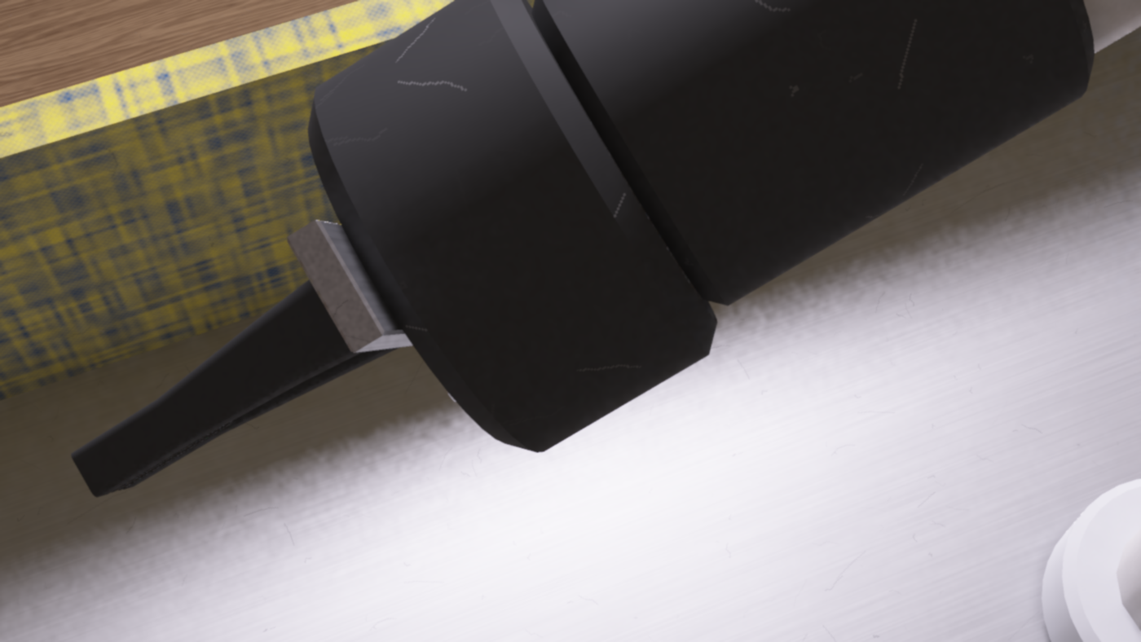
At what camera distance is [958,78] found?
246mm

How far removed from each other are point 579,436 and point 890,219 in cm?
17.4

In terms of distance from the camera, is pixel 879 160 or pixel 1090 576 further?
pixel 1090 576

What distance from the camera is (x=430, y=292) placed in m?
0.245

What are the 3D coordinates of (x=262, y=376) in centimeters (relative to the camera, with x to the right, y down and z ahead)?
(-5.2, 0.9, 26.8)

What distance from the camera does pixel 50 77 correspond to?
5.262 feet

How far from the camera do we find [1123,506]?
1.989 feet

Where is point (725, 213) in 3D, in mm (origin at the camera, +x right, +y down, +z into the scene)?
(24, -17, 251)

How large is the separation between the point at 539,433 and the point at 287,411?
1.333ft

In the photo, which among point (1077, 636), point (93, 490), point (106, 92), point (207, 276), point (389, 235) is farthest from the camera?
point (207, 276)

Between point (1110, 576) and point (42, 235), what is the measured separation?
16.20 inches

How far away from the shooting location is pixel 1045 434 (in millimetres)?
658

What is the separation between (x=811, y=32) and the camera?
242 millimetres

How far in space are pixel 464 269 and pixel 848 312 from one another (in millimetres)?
459

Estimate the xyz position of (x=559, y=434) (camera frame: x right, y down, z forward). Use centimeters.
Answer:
(-0.2, 1.9, 27.0)

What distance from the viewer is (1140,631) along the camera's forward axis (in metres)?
0.583

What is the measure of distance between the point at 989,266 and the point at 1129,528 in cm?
14.1

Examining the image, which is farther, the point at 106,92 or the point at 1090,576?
the point at 1090,576

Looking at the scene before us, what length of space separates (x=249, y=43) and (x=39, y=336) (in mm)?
160

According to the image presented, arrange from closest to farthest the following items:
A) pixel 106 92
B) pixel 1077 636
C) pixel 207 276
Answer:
pixel 106 92, pixel 1077 636, pixel 207 276

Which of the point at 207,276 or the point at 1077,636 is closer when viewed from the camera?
the point at 1077,636

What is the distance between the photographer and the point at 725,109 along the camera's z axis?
244mm

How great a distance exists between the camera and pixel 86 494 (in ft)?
2.088
